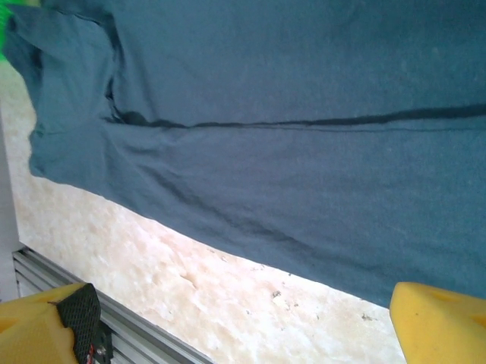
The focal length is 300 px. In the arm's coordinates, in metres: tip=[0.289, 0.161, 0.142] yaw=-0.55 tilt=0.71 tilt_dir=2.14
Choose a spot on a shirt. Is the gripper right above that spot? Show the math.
Shirt: pixel (304, 152)
Spot straight below the gripper: (365, 212)
Offset right in the image ≈ -0.045 m
Offset up in the image ≈ 0.038 m
Image right, in the arm's axes = (cos(yaw), sin(yaw)) = (cos(-0.55), sin(-0.55)) = (0.853, -0.523)
Image up, in the arm's axes = (-sin(yaw), cos(yaw)) = (0.523, 0.853)
Move = offset right × image right + offset up × image up = -0.045 × (0.853, -0.523) + 0.038 × (0.523, 0.853) = (-0.019, 0.056) m
New position = tip + move = (0.289, 0.161) + (-0.019, 0.056) = (0.270, 0.217) m
Distance to move = √((-0.019)² + 0.056²) = 0.059 m
Lined up (within 0.02 m)? 0.059 ≥ 0.02, so no
